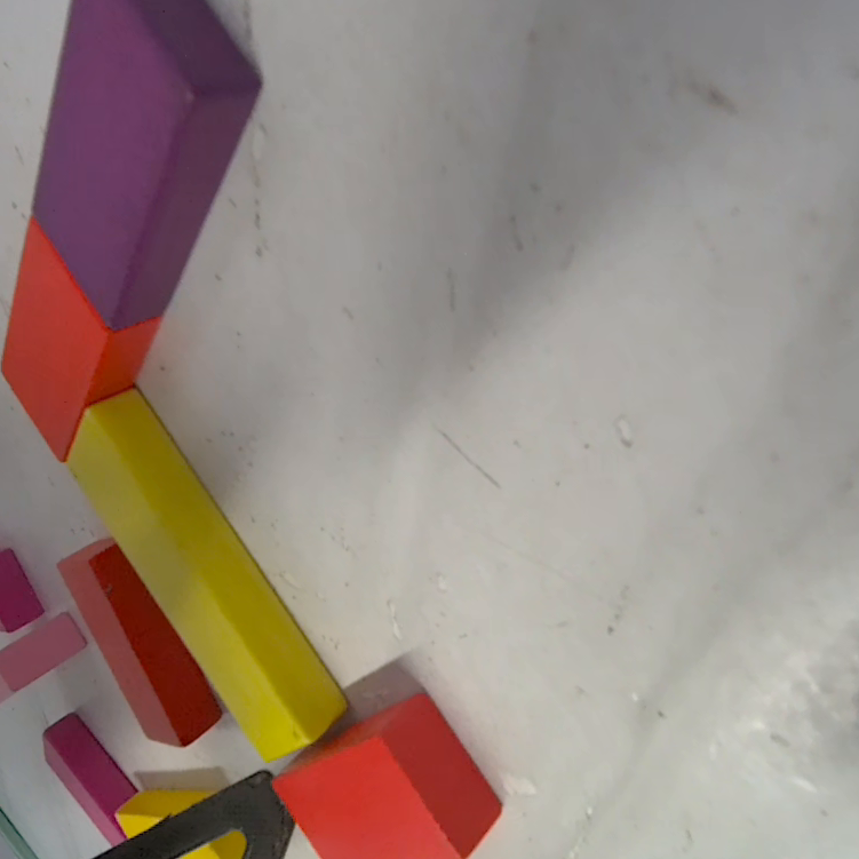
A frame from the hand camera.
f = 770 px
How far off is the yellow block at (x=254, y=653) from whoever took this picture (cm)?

around 17.9 cm

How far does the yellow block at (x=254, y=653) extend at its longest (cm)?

around 8.9 cm

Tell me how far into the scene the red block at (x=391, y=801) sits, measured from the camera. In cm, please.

around 16.2 cm

